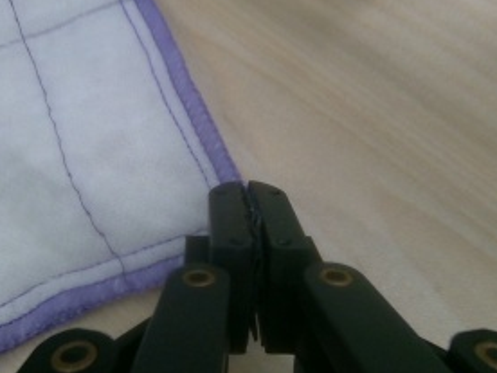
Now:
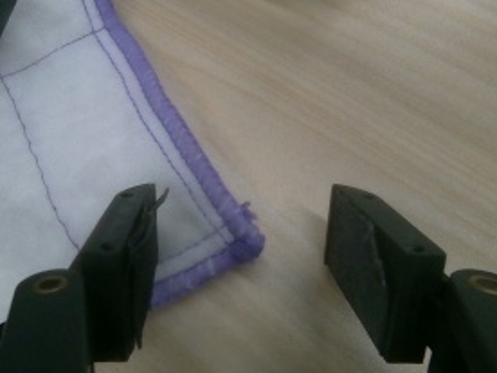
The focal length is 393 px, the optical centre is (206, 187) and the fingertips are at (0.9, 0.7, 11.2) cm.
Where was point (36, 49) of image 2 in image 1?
[61, 13]
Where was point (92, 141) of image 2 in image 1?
[113, 114]
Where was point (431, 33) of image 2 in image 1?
[453, 32]
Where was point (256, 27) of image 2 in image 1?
[281, 12]
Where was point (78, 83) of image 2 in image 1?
[102, 55]
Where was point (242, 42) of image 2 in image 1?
[266, 25]
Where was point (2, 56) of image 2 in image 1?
[26, 17]
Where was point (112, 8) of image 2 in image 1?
out of view
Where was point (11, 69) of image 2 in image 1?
[34, 30]
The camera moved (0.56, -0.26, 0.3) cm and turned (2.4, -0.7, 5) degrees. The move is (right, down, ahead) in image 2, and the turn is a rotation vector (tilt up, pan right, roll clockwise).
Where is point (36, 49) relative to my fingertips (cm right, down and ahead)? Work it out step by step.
In image 1: (61, 13)
Lens distortion: small
Without the rotation = (61, 13) rotated by (-2.4, 0.7, -5) degrees = (55, 46)
Parallax in x = 55 − 36 = 19 px
Pixels from centre = 55 − 206 = -151 px
Depth = (focal length × move right − pixels from centre × move ahead) ÷ parallax = (393 × 0.56 − (-151) × 0.3) ÷ 19 = (220.08 − (-45.3)) ÷ 19 = 265.38 ÷ 19 = 14.0 cm
Right of the camera = (x − centre x) × depth ÷ focal length = (36 − 206) × 14.0 ÷ 393 = -6.1 cm
Down from the camera = (y − centre y) × depth ÷ focal length = (49 − 187) × 14.0 ÷ 393 = -4.9 cm
Offset = (right, down, depth) − fingertips = (-6.1, -4.9, 14.0) − (0.9, 0.7, 11.2) = (-7.0, -5.6, 2.8) cm
Would closing now pinch that exact spot? no
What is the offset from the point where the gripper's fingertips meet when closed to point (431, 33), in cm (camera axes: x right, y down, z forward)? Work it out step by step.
In image 1: (453, 32)
Lens distortion: small
Without the rotation = (453, 32) rotated by (-2.4, 0.7, -5) degrees = (442, 29)
Parallax in x = 442 − 431 = 11 px
Pixels from centre = 442 − 206 = 236 px
Depth = (focal length × move right − pixels from centre × move ahead) ÷ parallax = (393 × 0.56 − 236 × 0.3) ÷ 11 = (220.08 − 70.8) ÷ 11 = 149.28 ÷ 11 = 13.6 cm
Right of the camera = (x − centre x) × depth ÷ focal length = (431 − 206) × 13.6 ÷ 393 = 7.8 cm
Down from the camera = (y − centre y) × depth ÷ focal length = (33 − 187) × 13.6 ÷ 393 = -5.3 cm
Offset = (right, down, depth) − fingertips = (7.8, -5.3, 13.6) − (0.9, 0.7, 11.2) = (6.9, -6.0, 2.4) cm
Would closing now pinch that exact spot? no
